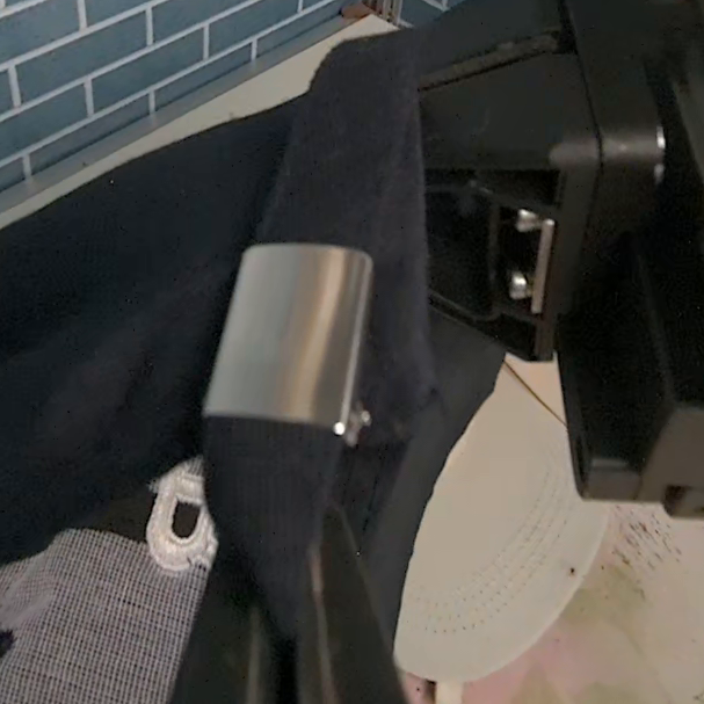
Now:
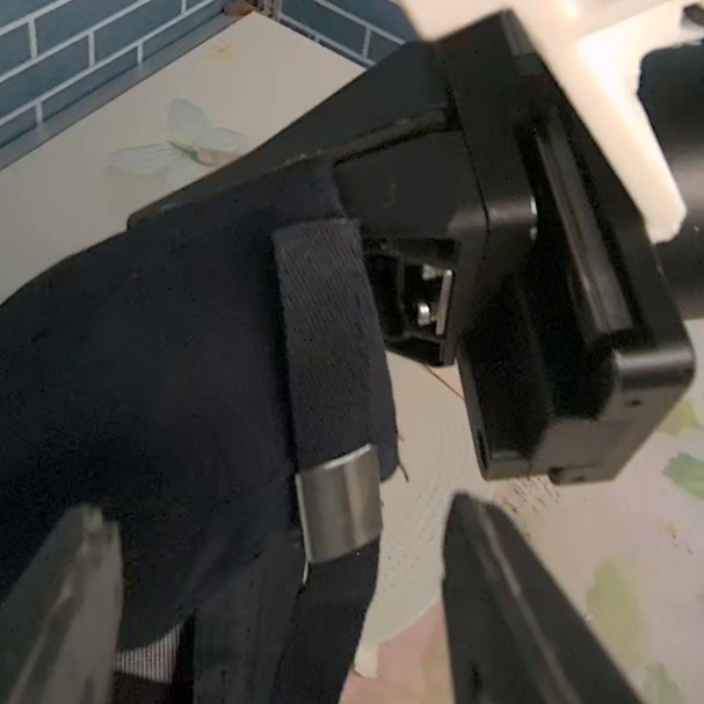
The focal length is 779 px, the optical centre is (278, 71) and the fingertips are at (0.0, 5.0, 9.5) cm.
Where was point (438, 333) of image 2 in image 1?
[534, 311]
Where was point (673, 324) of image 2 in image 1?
out of view
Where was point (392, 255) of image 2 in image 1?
[482, 194]
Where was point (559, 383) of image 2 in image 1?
[684, 369]
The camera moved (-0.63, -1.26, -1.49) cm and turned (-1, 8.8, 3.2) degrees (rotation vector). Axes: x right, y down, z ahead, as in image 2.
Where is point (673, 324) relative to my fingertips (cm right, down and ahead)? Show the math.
Same point in image 1: out of view, so can't triangulate
Depth ≈ 13.0 cm
Right of the camera ≈ 6.6 cm
Down from the camera ≈ 3.9 cm
Offset = (right, down, depth) - fingertips = (6.6, 3.9, 13.0) - (0.0, 5.0, 9.5) = (6.6, -1.1, 3.5) cm
Would closing now pinch that exact spot? no
